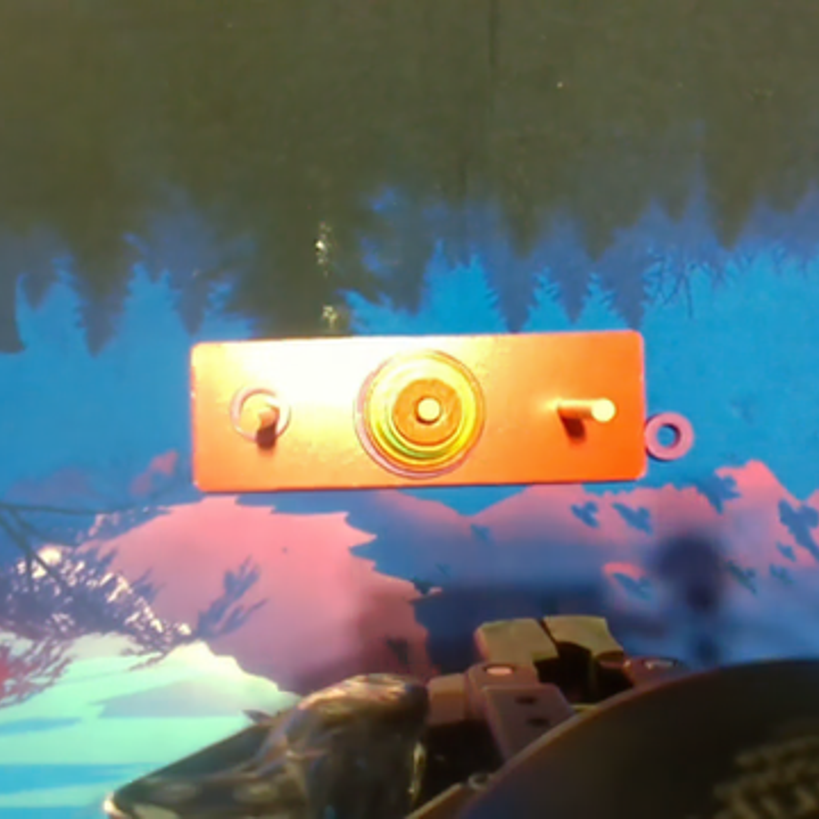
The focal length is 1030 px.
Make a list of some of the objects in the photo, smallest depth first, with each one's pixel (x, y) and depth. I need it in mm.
yellow ring: [376, 428], 380 mm
orange board with pegs: [365, 412], 396 mm

